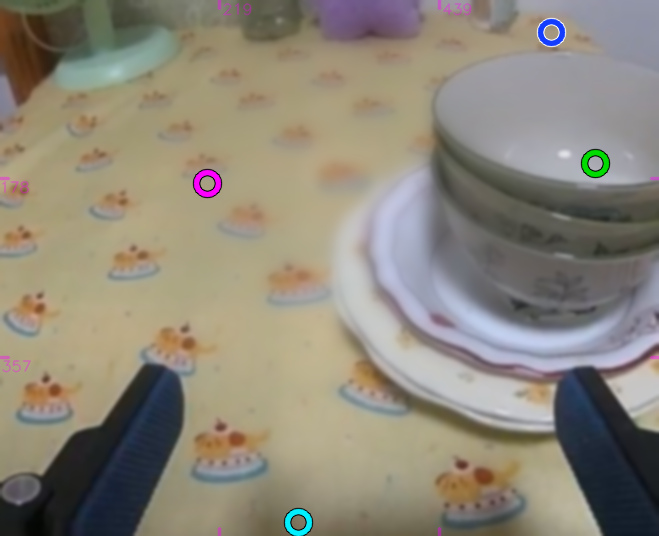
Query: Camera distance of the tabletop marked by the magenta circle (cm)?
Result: Approx. 43.7 cm
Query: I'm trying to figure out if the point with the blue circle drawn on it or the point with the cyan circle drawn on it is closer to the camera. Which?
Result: The point with the cyan circle drawn on it
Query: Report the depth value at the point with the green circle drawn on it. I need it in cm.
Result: Approx. 26.3 cm
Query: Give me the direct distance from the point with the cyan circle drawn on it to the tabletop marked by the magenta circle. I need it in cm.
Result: Approx. 28.5 cm
